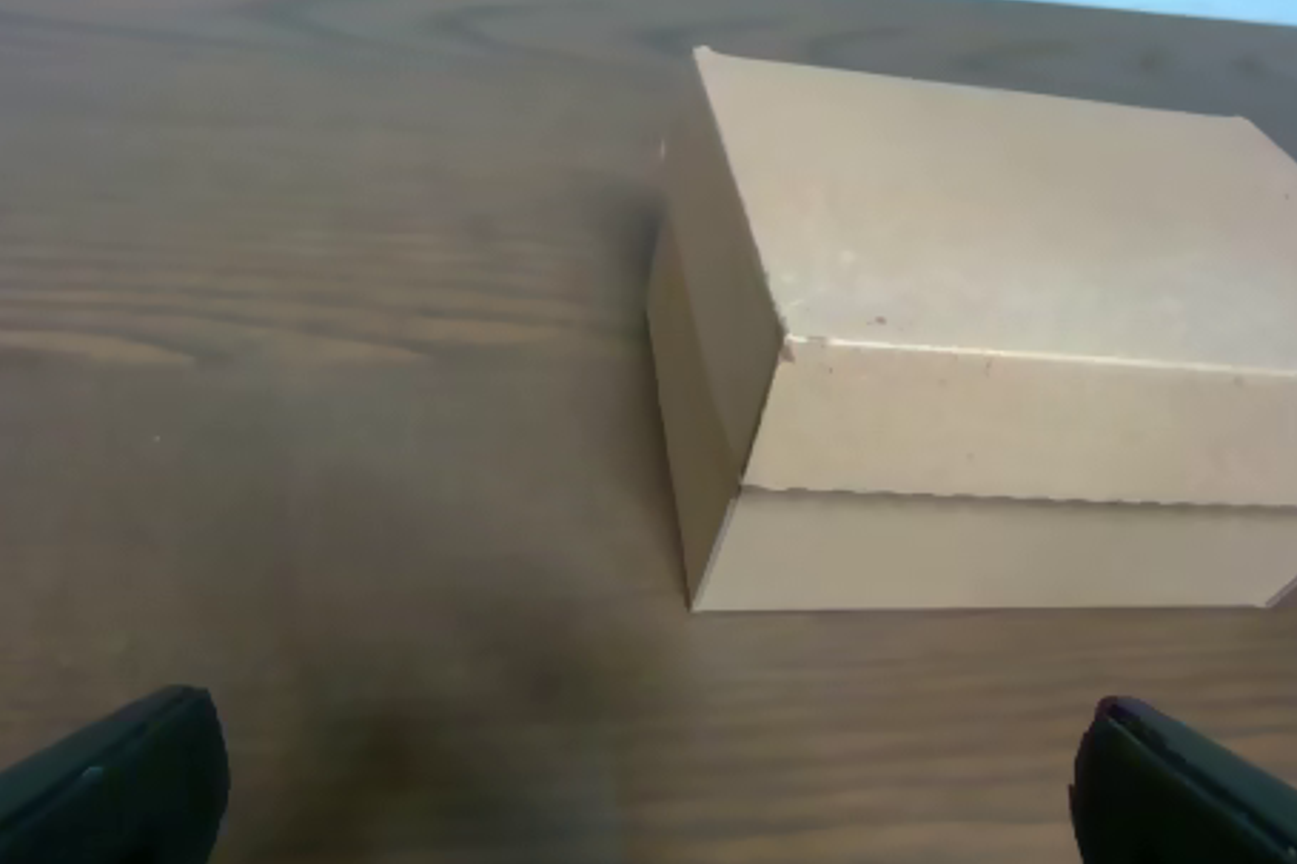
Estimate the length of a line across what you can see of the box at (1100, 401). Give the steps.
Physical size ≈ 15.5 cm
Edges: (1100, 104), (1100, 603)
Size in pixels = 603 - 104 = 499 px
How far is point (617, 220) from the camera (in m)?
0.384
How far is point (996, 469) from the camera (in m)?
0.211
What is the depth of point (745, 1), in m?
0.564
